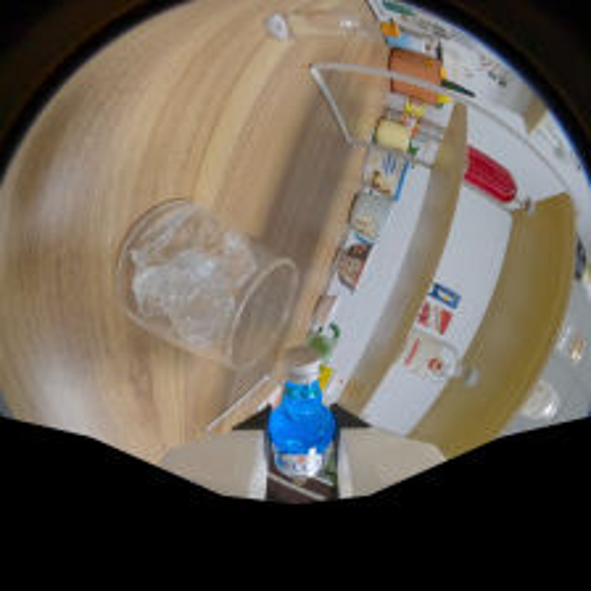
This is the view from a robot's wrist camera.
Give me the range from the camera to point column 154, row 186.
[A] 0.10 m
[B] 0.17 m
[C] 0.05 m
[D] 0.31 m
A
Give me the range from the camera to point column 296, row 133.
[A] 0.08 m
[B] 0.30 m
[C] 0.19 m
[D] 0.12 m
C
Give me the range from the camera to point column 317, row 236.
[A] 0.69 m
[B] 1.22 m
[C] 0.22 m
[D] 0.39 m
D
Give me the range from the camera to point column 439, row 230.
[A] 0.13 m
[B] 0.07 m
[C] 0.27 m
A
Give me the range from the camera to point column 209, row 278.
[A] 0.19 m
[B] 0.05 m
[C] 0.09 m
C
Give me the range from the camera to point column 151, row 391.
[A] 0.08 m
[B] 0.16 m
B
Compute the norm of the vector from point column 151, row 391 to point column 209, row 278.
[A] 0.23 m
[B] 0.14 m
B
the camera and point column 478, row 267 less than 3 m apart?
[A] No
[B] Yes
B
